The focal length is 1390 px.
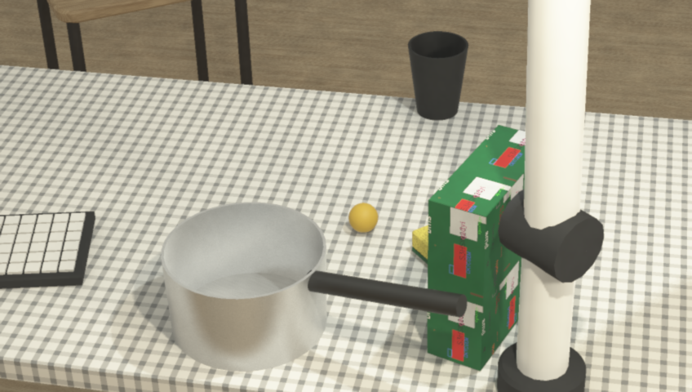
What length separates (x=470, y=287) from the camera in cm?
135.3

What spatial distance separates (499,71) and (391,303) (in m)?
2.374

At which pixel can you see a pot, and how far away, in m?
(261, 265), 1.541 m

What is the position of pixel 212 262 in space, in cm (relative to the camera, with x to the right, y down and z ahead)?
(-14.6, 7.3, 152.4)

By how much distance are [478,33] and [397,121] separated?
2061mm

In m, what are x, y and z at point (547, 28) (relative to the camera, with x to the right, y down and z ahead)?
(0.164, -0.136, 1.127)

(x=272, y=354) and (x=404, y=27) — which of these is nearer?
(x=272, y=354)

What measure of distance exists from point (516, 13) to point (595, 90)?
474 millimetres

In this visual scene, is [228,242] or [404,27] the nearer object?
[228,242]

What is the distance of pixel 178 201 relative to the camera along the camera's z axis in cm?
167.7

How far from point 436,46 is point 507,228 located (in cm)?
60.1

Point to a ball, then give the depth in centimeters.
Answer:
[363,217], 159.0 centimeters

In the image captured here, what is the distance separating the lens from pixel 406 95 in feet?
11.660

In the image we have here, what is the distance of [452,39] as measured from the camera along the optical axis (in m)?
1.816

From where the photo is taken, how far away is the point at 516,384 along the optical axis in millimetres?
1337

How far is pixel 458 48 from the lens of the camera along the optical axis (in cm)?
181.4

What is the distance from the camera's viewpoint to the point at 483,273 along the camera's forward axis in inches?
52.58

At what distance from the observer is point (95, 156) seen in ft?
5.799

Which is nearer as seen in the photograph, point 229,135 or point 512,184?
point 512,184
